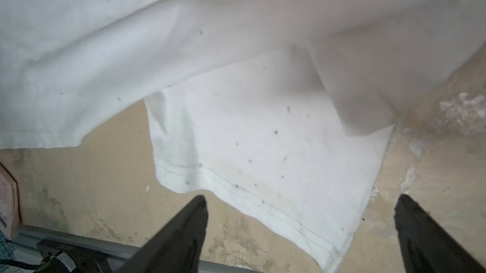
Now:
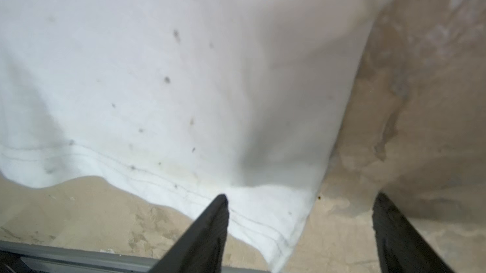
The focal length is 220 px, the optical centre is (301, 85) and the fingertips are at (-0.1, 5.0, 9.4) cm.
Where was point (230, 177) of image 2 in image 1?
[303, 198]
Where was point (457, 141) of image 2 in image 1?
[454, 185]
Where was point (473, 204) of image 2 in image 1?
[471, 232]
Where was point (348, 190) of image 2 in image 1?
[384, 215]
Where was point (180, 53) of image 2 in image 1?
[288, 118]
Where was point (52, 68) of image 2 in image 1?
[208, 119]
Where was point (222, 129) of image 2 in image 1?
[304, 165]
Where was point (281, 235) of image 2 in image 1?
[334, 247]
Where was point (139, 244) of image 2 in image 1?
[217, 250]
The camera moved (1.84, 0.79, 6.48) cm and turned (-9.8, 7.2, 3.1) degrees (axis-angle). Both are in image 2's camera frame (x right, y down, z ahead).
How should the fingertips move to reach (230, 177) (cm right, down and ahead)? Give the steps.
In image 1: (303, 198)
Lens distortion: small
With the camera's turn undone = (303, 198) rotated by (9.8, -7.2, -3.1) degrees = (281, 155)
Disparity in x = 281 - 230 = 51 px
Pixels from centre = 281 - 301 = -20 px
Depth = (focal length * move right - pixels from centre * move ahead) / disparity = (220 * 1.84 - (-20) * 6.48) / 51 = (404.8 - (-129.6)) / 51 = 534.4 / 51 = 10.5 cm
Right of the camera ~ -3.4 cm
Down from the camera ~ 4.1 cm
Offset = (right, down, depth) - fingertips = (-3.4, 4.1, 10.5) - (-0.1, 5.0, 9.4) = (-3.3, -0.9, 1.1) cm
Is that point where the fingertips would close? maybe
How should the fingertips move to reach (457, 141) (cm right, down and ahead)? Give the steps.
In image 1: (454, 185)
Lens distortion: small
With the camera's turn undone = (454, 185) rotated by (9.8, -7.2, -3.1) degrees = (413, 131)
Disparity in x = 413 - 457 = -44 px
Pixels from centre = 413 - 301 = 112 px
Depth = (focal length * move right - pixels from centre * move ahead) / disparity = (220 * 1.84 - 112 * 6.48) / (-44) = (404.8 - 725.76) / (-44) = -320.96 / (-44) = 7.3 cm
Right of the camera ~ 5.2 cm
Down from the camera ~ 1.7 cm
Offset = (right, down, depth) - fingertips = (5.2, 1.7, 7.3) - (-0.1, 5.0, 9.4) = (5.3, -3.3, -2.1) cm
Is that point where the fingertips would close? no
